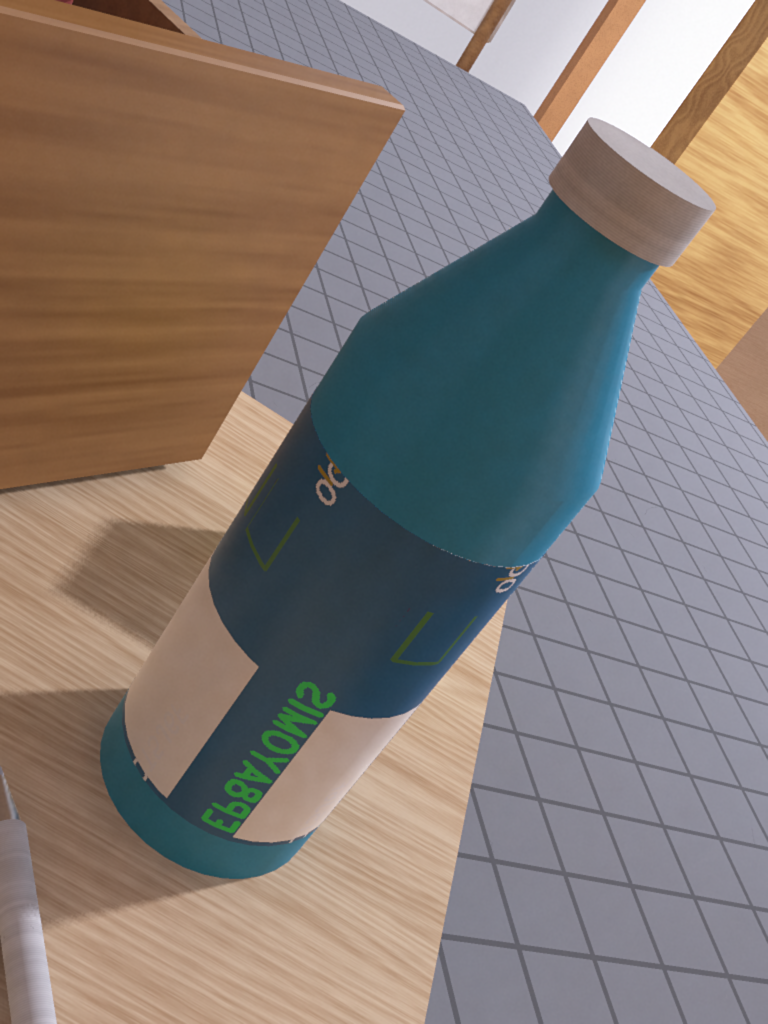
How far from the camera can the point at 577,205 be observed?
216 millimetres

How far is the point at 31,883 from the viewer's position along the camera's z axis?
0.257 m

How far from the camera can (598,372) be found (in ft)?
0.749

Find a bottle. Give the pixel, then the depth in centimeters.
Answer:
[396, 518], 23.3 centimeters

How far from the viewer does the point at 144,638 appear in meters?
0.345

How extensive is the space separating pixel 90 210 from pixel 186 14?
0.638 m

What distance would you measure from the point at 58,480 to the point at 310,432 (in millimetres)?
150

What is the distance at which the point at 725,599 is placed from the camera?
58.8cm

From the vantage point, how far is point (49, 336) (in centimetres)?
31.4

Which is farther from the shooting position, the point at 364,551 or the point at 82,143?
the point at 82,143

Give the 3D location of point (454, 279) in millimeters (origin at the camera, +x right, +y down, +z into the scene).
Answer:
(14, -46, 232)

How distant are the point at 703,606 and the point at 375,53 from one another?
72.3 centimetres

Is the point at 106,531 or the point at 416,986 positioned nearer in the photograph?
the point at 416,986

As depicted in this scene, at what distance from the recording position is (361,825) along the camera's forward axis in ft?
1.100

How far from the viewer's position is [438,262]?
29.11 inches

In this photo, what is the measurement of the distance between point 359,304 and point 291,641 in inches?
15.49

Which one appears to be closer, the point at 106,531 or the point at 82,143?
the point at 82,143

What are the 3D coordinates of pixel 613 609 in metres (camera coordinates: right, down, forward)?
(0.102, 0.043, 0.516)
